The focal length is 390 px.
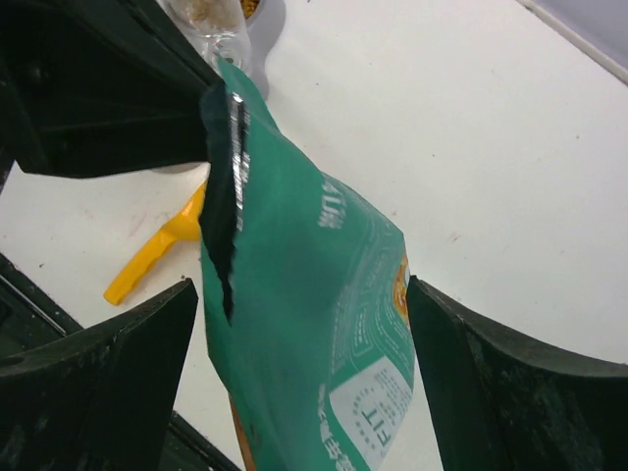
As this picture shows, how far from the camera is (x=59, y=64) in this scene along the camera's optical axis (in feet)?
0.377

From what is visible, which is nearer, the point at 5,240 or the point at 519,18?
the point at 5,240

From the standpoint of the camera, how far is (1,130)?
0.118 metres

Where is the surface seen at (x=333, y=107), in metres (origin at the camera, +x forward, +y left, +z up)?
(0.506, -0.022, 0.171)

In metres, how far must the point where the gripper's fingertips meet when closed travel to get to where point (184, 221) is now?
0.331

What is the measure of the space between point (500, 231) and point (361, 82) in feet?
0.872

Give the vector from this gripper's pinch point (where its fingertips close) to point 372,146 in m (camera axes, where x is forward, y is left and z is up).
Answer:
(0.352, -0.078, 0.138)

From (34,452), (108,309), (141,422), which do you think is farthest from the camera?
(108,309)

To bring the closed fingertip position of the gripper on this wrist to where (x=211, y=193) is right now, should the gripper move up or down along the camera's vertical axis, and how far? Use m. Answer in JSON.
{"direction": "up", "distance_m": 0.033}

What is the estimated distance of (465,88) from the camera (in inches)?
20.22

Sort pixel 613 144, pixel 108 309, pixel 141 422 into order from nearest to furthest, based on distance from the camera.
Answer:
1. pixel 141 422
2. pixel 108 309
3. pixel 613 144

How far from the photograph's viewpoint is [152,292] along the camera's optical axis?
1.561ft

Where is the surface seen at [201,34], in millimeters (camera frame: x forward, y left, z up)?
(437, 132, 232)

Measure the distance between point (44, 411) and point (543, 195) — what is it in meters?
0.559

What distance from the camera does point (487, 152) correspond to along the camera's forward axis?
0.504m

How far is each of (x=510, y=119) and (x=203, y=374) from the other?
20.26 inches

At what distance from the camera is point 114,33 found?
0.347 ft

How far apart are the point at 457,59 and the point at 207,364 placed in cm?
51.5

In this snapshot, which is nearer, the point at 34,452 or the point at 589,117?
the point at 34,452

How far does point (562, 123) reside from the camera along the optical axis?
0.512 meters

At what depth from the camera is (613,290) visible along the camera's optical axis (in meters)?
0.488

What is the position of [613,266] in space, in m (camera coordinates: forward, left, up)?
(0.492, -0.384, -0.037)

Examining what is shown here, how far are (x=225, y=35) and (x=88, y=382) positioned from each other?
0.440m

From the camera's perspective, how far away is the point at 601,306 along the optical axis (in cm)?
48.6

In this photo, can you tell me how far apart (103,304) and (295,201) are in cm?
43.0

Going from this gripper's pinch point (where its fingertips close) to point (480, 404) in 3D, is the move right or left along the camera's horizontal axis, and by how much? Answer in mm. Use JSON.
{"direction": "right", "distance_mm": 43}
